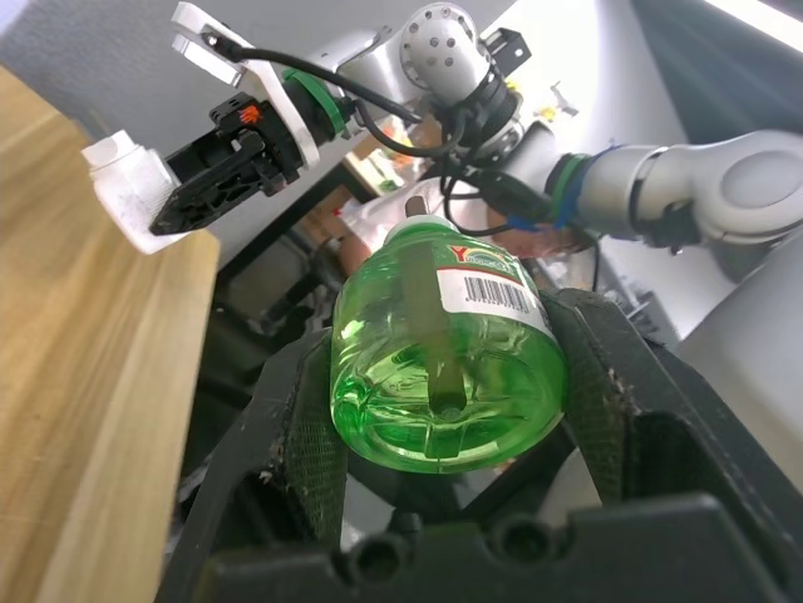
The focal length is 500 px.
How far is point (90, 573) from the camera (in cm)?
23.7
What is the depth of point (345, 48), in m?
0.32
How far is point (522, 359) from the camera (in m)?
0.08
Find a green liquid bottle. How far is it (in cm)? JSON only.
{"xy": [449, 364], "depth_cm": 8.1}
